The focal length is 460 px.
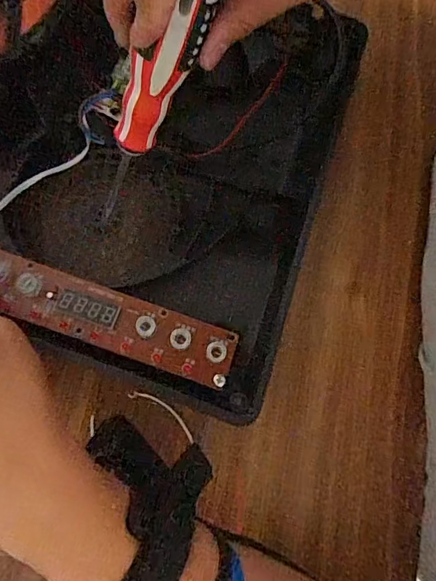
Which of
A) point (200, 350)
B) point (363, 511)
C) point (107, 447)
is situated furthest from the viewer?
point (363, 511)

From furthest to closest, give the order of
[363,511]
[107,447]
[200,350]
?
[363,511], [200,350], [107,447]

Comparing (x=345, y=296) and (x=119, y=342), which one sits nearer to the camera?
(x=119, y=342)

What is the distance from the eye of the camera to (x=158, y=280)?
37.7 cm

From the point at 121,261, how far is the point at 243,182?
121mm

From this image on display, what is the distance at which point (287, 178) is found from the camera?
384 millimetres

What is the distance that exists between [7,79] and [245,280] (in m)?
0.244

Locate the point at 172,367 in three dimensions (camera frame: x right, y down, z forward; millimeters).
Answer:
(-31, 50, 318)

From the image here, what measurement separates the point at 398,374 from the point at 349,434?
0.062 metres

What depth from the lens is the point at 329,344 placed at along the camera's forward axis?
0.386 m

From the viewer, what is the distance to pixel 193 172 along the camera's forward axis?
37.4 cm

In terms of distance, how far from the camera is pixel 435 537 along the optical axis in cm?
34.0

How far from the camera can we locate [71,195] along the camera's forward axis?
14.21 inches

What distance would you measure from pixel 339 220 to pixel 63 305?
0.232 m

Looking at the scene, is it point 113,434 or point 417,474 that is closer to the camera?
point 113,434

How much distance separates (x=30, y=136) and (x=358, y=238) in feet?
0.918

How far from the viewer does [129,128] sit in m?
0.250

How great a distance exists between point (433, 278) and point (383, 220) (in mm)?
62

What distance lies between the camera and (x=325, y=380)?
38.3 centimetres

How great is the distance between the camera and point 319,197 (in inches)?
15.22

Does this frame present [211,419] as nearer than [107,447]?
No

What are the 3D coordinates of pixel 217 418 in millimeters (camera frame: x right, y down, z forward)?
(-1, 96, 370)

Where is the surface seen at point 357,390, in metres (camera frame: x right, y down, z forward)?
(0.110, 0.077, 0.381)
